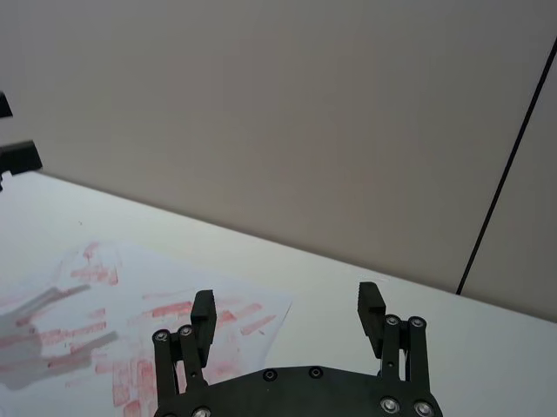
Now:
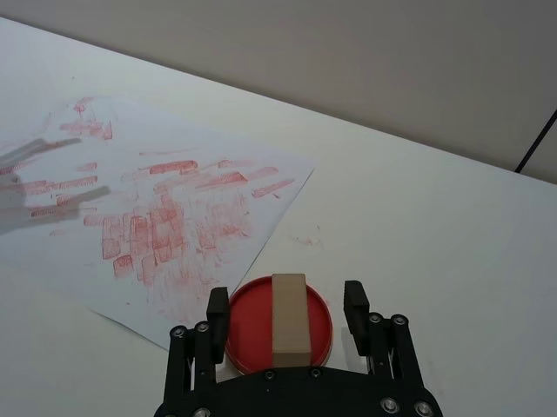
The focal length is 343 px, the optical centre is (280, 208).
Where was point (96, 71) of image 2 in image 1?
[100, 217]
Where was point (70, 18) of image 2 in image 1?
[79, 170]
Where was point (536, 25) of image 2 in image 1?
[446, 189]
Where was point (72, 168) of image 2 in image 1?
[83, 315]
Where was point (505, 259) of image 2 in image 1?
[454, 379]
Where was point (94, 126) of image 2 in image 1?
[101, 272]
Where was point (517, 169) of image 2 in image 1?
[457, 291]
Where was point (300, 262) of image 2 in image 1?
hidden
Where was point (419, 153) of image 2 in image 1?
[377, 282]
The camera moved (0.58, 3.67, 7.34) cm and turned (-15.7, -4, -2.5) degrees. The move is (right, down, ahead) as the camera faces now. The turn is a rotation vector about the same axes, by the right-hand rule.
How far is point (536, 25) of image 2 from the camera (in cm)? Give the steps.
Same point in image 1: (446, 189)
Lens distortion: small
Corrected for the turn = (446, 189) rotated by (15.7, 4, 2.5) degrees = (490, 97)
Shift in y = 97 - 25 = 72 px
Pixels from centre = 97 - 208 = -111 px
Depth = (focal length * move down - pixels from centre * move ahead) / shift = (343 * 3.67 - (-111) * 7.34) / 72 = (1258.81 - (-814.74)) / 72 = 2073.55 / 72 = 28.8 cm
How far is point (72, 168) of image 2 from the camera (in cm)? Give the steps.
Same point in image 1: (83, 315)
Lens distortion: small
Corrected for the turn = (83, 315) rotated by (15.7, 4, 2.5) degrees = (119, 208)
Shift in x = 119 - 72 = 47 px
Pixels from centre = 119 - 280 = -161 px
Depth = (focal length * move right - pixels from centre * move ahead) / shift = (343 * 0.58 - (-161) * 7.34) / 47 = (198.94 - (-1181.74)) / 47 = 1380.68 / 47 = 29.4 cm
